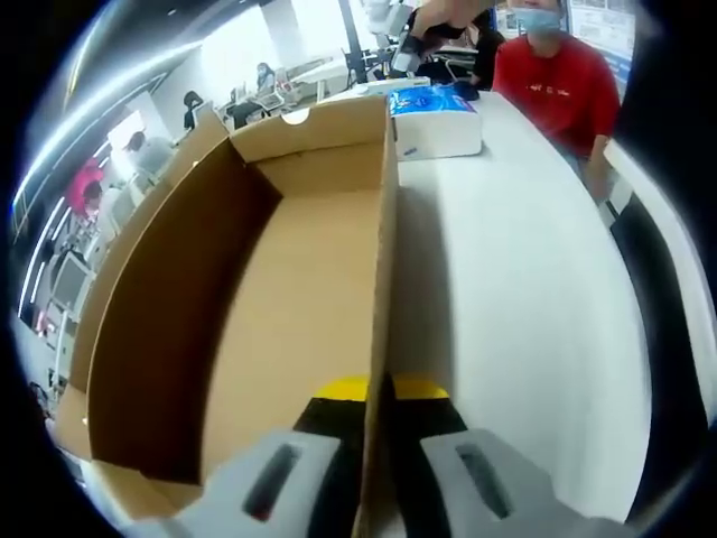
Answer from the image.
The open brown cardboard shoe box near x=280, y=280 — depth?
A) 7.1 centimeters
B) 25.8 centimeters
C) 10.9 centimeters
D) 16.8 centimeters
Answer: D) 16.8 centimeters
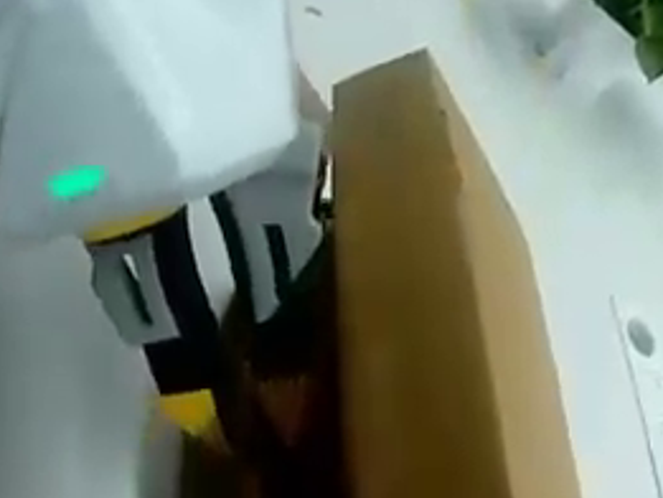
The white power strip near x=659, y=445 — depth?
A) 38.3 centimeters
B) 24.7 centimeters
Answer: A) 38.3 centimeters
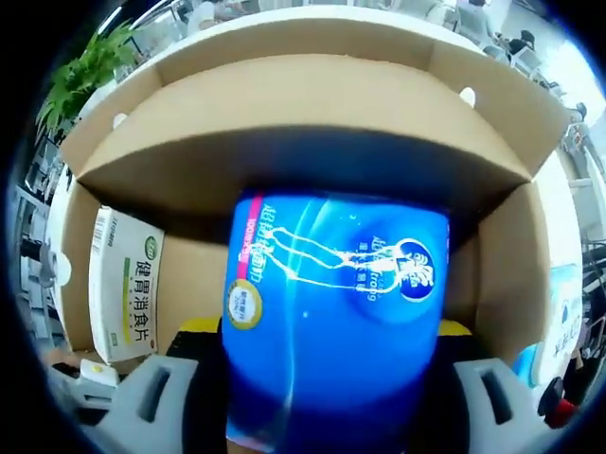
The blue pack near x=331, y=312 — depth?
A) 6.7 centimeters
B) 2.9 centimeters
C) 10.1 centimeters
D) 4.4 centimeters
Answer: A) 6.7 centimeters
